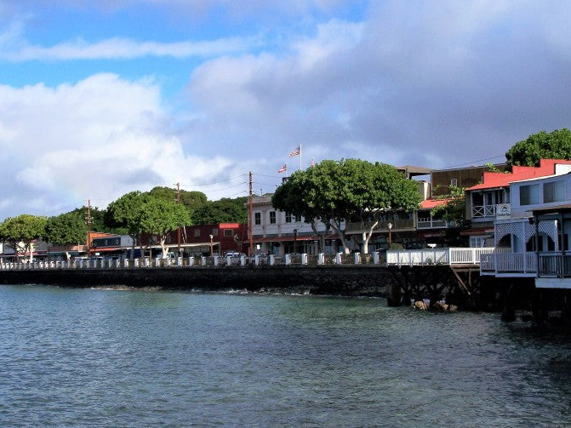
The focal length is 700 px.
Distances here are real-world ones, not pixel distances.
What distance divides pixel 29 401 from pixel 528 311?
27.5 m

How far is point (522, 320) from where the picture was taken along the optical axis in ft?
118

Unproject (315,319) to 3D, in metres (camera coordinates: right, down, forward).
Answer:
(1.70, 6.02, 39.83)

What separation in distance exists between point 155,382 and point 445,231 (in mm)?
50197

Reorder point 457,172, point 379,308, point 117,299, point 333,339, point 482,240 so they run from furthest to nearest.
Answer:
1. point 457,172
2. point 117,299
3. point 482,240
4. point 379,308
5. point 333,339

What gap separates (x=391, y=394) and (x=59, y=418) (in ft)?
30.6

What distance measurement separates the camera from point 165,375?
78.7 feet

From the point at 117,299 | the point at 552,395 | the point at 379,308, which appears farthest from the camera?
the point at 117,299

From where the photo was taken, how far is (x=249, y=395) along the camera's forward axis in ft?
68.1

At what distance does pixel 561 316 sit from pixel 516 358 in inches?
404

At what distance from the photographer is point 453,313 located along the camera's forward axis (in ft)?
134

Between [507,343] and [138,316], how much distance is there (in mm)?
25134

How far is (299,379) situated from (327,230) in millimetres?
49506

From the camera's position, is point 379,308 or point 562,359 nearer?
point 562,359

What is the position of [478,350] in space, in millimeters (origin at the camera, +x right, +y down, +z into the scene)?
(7541, 5316, 27230)

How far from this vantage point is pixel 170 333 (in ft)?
116

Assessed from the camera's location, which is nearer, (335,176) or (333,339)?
(333,339)

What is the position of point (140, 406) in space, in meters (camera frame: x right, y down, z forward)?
(-4.10, 5.45, 19.78)

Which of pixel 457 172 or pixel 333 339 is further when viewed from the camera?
pixel 457 172

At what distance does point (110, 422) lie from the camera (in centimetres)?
1828

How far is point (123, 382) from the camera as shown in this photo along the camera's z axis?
23066mm

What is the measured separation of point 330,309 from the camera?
46049 millimetres

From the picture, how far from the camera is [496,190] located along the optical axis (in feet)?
180
